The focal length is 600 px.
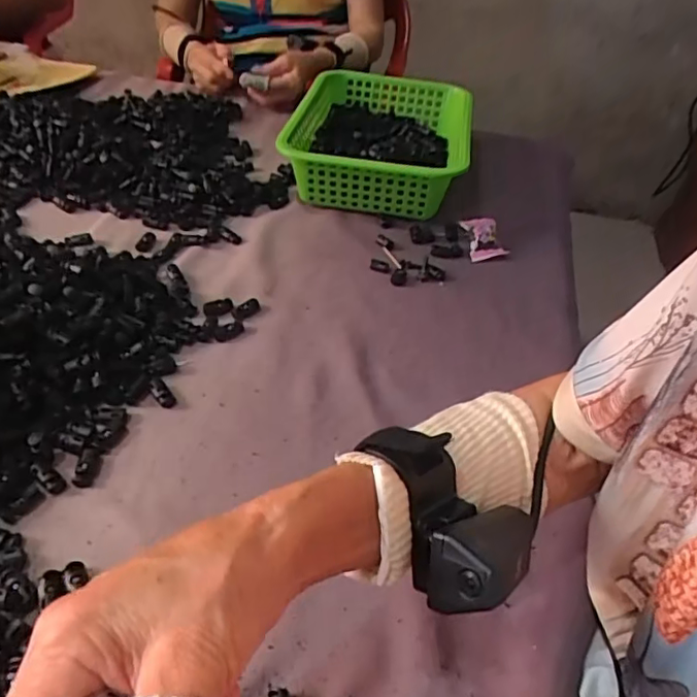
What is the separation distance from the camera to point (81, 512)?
15.99 inches

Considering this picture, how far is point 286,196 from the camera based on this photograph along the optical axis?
745 millimetres

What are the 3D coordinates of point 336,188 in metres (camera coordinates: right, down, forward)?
(-0.014, -0.189, 0.701)

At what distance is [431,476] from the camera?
280 millimetres

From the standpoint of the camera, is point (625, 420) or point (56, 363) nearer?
point (625, 420)

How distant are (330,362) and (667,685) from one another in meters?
0.335

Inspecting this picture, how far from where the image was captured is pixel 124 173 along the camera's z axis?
0.703 metres

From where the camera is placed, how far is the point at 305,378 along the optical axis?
515mm

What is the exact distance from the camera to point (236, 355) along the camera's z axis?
1.737ft

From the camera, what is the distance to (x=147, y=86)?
104.0 cm

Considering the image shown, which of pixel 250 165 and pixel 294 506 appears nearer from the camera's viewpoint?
pixel 294 506

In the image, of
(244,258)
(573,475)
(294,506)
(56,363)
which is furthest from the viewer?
(244,258)

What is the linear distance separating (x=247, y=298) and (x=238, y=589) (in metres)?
0.413

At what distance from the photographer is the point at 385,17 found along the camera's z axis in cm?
120.8

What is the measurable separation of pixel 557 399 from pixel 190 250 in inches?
17.39

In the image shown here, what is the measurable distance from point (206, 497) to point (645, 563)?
28.1cm

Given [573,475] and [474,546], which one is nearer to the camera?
[474,546]

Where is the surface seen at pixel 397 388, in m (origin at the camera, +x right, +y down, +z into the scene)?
(0.043, 0.035, 0.527)

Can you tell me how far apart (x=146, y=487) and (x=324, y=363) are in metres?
0.183

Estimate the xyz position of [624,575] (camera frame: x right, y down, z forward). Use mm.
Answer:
(156, 128, 336)

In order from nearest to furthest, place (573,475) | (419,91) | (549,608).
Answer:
(573,475), (549,608), (419,91)

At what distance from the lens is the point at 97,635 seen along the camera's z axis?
181mm

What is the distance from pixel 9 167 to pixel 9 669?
0.593 metres
